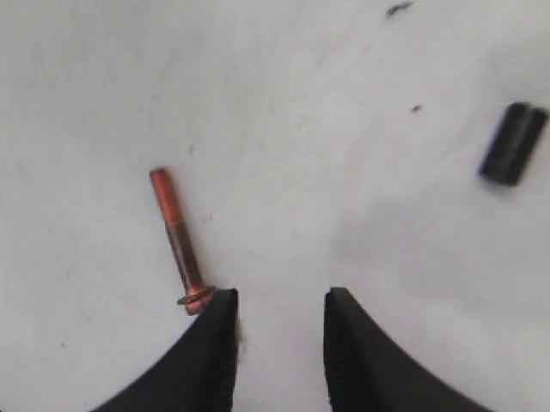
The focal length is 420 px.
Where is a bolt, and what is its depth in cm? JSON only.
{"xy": [180, 241], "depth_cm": 20.9}
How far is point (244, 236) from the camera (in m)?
0.212
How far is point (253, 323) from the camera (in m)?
0.220
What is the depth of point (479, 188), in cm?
19.7
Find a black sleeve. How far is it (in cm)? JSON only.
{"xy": [512, 141], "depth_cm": 17.9}
